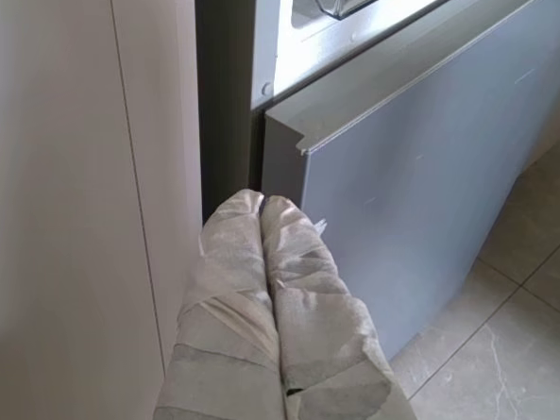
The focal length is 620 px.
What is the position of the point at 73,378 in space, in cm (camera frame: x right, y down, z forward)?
(-19.6, 15.9, 55.5)

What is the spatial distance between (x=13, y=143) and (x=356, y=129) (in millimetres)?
269

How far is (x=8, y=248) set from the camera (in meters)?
0.401

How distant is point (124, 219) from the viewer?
1.579 feet

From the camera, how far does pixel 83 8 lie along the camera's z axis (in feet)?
1.143

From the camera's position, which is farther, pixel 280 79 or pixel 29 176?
pixel 280 79

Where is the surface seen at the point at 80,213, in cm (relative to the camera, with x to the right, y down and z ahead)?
(-14.6, 0.2, 43.7)

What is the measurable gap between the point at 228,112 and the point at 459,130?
0.309 meters

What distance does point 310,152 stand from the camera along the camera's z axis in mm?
476

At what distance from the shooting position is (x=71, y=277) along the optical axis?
46.9cm

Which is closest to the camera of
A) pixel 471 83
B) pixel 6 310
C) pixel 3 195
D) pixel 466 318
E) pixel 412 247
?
pixel 3 195

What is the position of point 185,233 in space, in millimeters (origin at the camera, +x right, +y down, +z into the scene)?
(-88, 22, 562)

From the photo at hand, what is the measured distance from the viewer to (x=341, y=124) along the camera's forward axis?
1.645 feet

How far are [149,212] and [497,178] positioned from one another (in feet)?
2.098

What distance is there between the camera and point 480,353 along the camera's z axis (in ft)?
4.196

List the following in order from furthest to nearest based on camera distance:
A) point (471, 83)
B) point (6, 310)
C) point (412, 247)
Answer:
1. point (412, 247)
2. point (471, 83)
3. point (6, 310)

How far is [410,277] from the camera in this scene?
92.2 centimetres

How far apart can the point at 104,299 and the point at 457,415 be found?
2.893ft

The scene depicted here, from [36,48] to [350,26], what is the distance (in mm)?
296

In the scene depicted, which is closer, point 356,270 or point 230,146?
point 230,146

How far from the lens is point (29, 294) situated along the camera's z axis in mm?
445

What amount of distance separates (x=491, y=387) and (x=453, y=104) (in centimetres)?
77.5

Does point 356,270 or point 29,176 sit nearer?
point 29,176
